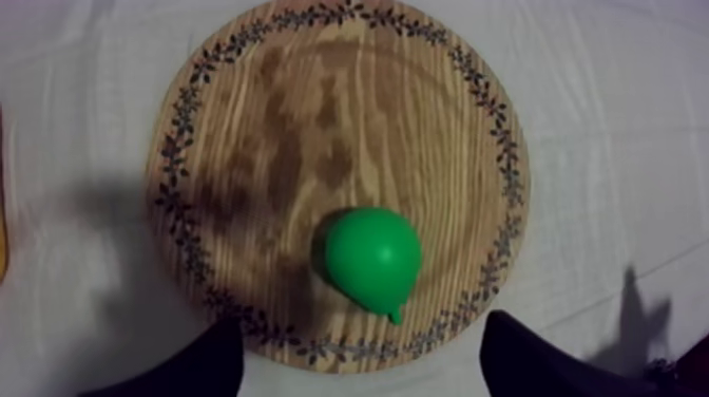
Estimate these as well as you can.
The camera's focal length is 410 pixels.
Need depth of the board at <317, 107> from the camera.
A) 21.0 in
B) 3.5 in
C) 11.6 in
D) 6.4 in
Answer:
C
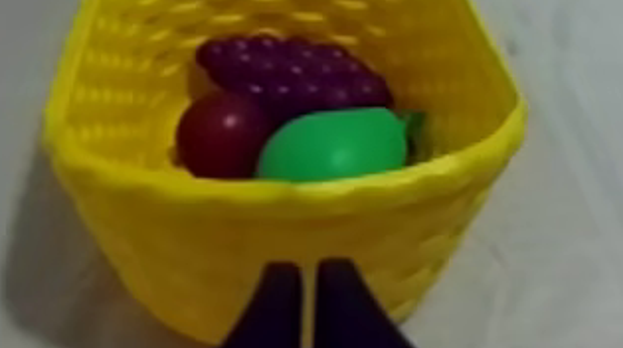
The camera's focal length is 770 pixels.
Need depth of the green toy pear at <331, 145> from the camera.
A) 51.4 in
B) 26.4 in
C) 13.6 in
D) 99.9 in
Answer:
C
